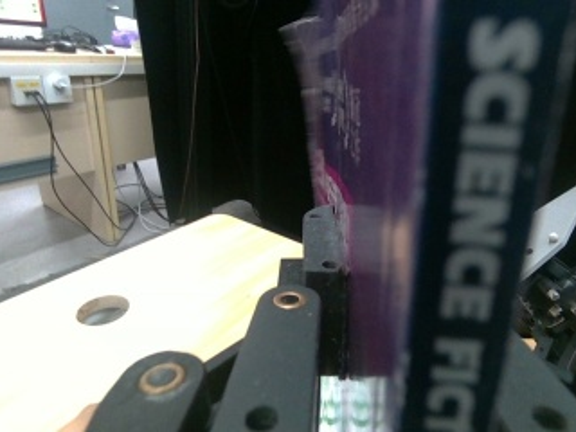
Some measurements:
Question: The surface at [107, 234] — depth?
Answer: 5.4 ft

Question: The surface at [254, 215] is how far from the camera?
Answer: 5.8 ft

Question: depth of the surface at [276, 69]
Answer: 4.7 ft

